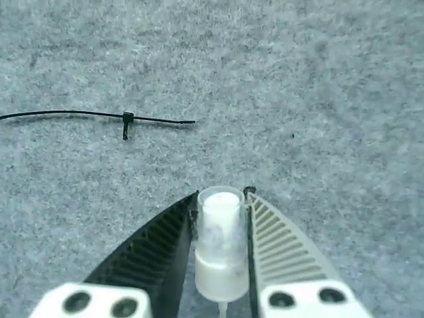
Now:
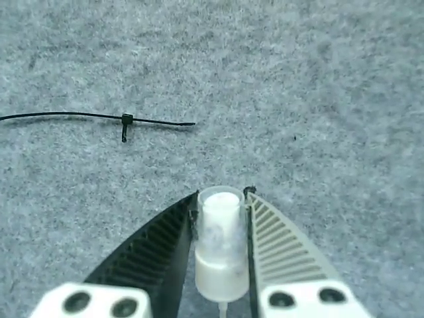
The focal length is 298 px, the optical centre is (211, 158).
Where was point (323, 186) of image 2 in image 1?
[321, 182]
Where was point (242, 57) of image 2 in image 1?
[241, 56]
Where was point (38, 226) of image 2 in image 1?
[40, 223]
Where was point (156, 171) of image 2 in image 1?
[156, 168]
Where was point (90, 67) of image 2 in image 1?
[90, 66]
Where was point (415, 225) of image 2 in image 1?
[410, 220]
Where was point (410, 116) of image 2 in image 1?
[405, 113]
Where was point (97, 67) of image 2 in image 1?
[97, 65]
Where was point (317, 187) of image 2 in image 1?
[314, 183]
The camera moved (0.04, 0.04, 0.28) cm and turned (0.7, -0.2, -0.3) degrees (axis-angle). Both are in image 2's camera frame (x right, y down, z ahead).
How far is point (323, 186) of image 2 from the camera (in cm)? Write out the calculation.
Same point in image 1: (321, 182)
Lens distortion: small
With the camera's turn undone = (321, 182) rotated by (-0.7, 0.2, 0.3) degrees = (322, 186)
Parallax in x = 322 − 323 = -1 px, too small to triangulate
Depth ≈ 13.9 cm
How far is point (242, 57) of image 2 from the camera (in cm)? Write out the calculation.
Same point in image 1: (241, 56)
Lens distortion: small
With the camera's turn undone = (241, 56) rotated by (-0.7, 0.2, 0.3) degrees = (242, 60)
Parallax in y = 60 − 57 = 3 px, too small to triangulate
Depth ≈ 14.0 cm
